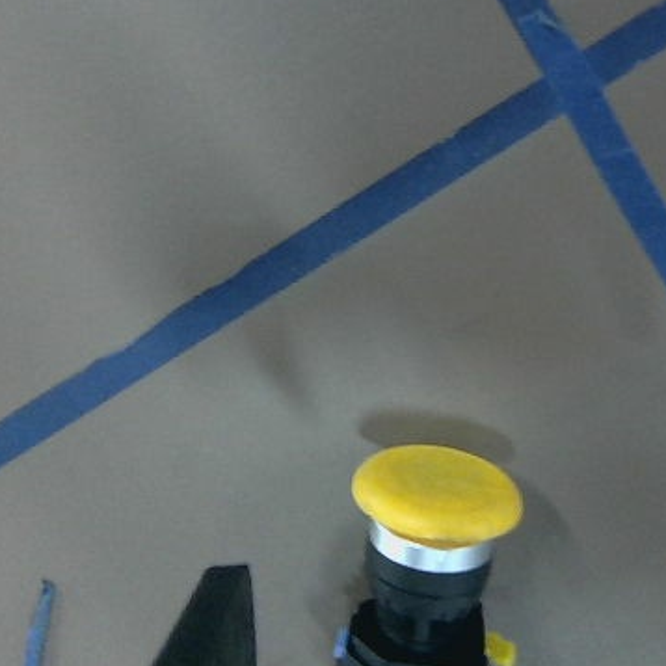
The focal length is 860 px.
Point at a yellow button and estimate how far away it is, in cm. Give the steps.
Position in the image: (434, 495)
Edge pixels: (354, 479), (522, 513)
Size in pixels = √((522 - 354)² + (513 - 479)²) = 171 px
Actual size ≈ 3.8 cm
Distance = focal length × actual size / size in pixels = 860 × 3.8 / 171 = 19.1 cm
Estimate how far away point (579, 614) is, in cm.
22.3
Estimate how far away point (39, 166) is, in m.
0.209
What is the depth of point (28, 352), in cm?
21.5
